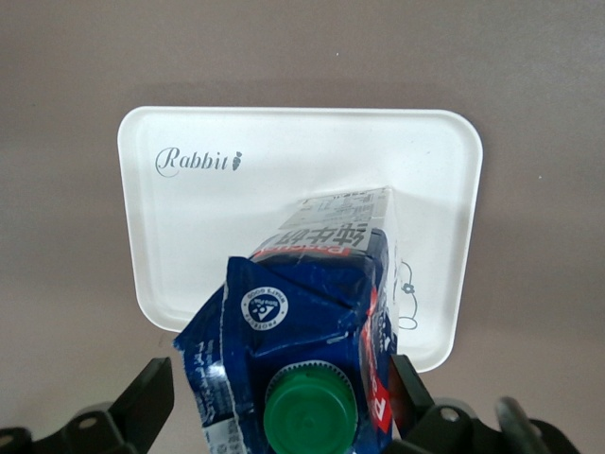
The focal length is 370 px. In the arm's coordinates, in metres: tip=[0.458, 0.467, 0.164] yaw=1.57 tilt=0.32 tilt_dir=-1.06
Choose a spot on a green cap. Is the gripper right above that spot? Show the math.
Green cap: pixel (309, 412)
Spot straight below the gripper: (280, 361)
Offset right in the picture ≈ 0.024 m
Offset up in the picture ≈ 0.011 m (as if seen from straight overhead; perspective puts the point's pixel below the landing spot)
Picture right, in the arm's axes = (cos(yaw), sin(yaw)) = (cos(1.57), sin(1.57)) = (0.001, 1.000)
Picture up, in the arm's axes = (-sin(yaw), cos(yaw)) = (-1.000, 0.001)
Move = offset right × picture right + offset up × picture up = 0.024 × (0.001, 1.000) + 0.011 × (-1.000, 0.001) = (-0.011, 0.024) m
New position = tip + move = (0.458, 0.467) + (-0.011, 0.024) = (0.447, 0.491) m
Distance to move = √((-0.011)² + 0.024²) = 0.026 m
Lined up (within 0.02 m)? 0.026 ≥ 0.02, so no
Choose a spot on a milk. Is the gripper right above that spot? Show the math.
Milk: pixel (311, 285)
Spot straight below the gripper: (280, 361)
Offset right in the picture ≈ 0.017 m
Offset up in the picture ≈ 0.043 m
Picture right, in the arm's axes = (cos(yaw), sin(yaw)) = (cos(1.57), sin(1.57)) = (0.001, 1.000)
Picture up, in the arm's axes = (-sin(yaw), cos(yaw)) = (-1.000, 0.001)
Move = offset right × picture right + offset up × picture up = 0.017 × (0.001, 1.000) + 0.043 × (-1.000, 0.001) = (-0.043, 0.017) m
New position = tip + move = (0.458, 0.467) + (-0.043, 0.017) = (0.415, 0.484) m
Distance to move = √((-0.043)² + 0.017²) = 0.046 m
Lined up (within 0.02 m)? 0.046 ≥ 0.02, so no
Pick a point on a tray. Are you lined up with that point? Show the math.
Tray: pixel (190, 228)
Spot straight below the gripper: (280, 361)
Offset right in the picture ≈ -0.145 m
Offset up in the picture ≈ 0.010 m
Picture right, in the arm's axes = (cos(yaw), sin(yaw)) = (cos(1.57), sin(1.57)) = (0.001, 1.000)
Picture up, in the arm's axes = (-sin(yaw), cos(yaw)) = (-1.000, 0.001)
Move = offset right × picture right + offset up × picture up = -0.145 × (0.001, 1.000) + 0.010 × (-1.000, 0.001) = (-0.010, -0.145) m
New position = tip + move = (0.458, 0.467) + (-0.010, -0.145) = (0.448, 0.322) m
Distance to move = √((-0.010)² + (-0.145)²) = 0.145 m
Lined up (within 0.02 m)? 0.145 ≥ 0.02, so no
